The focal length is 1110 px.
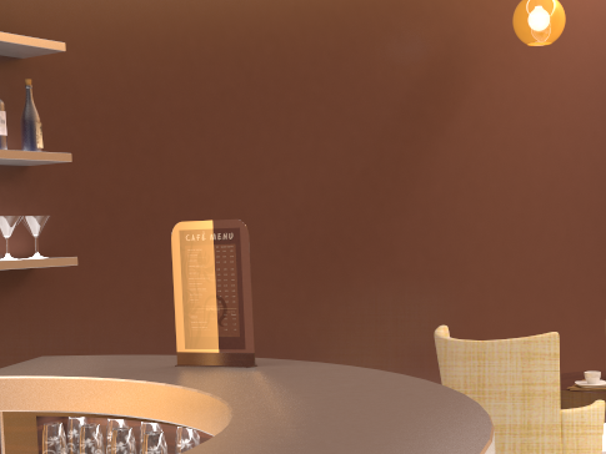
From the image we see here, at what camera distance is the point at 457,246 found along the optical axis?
670 cm

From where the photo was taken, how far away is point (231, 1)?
571 cm

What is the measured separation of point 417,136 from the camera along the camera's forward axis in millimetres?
6538

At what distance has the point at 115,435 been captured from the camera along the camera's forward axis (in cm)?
292

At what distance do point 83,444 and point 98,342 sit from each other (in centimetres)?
203

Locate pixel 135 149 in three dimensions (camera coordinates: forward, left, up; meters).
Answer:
(5.22, 0.77, 0.36)

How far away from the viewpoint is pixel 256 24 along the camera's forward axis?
581cm

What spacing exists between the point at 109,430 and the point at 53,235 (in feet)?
6.20

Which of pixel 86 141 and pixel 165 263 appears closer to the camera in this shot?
pixel 86 141

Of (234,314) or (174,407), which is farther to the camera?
(234,314)

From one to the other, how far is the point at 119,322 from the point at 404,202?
80.8 inches

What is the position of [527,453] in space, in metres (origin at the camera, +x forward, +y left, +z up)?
(4.60, -0.95, -0.96)

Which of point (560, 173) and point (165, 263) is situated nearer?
point (165, 263)

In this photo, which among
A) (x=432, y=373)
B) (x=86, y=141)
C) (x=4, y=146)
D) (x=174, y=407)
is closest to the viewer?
(x=174, y=407)

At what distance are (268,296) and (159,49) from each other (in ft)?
4.49

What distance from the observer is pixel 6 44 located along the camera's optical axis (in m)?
4.41

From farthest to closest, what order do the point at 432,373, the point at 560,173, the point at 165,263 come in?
1. the point at 560,173
2. the point at 432,373
3. the point at 165,263

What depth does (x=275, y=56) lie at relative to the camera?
589cm

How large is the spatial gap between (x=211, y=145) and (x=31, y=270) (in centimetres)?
124

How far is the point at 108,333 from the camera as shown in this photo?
16.6 feet

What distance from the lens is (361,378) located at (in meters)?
2.74

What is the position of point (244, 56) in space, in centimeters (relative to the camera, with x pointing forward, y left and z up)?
(575, 30, 86)

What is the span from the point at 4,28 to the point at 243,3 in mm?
1448
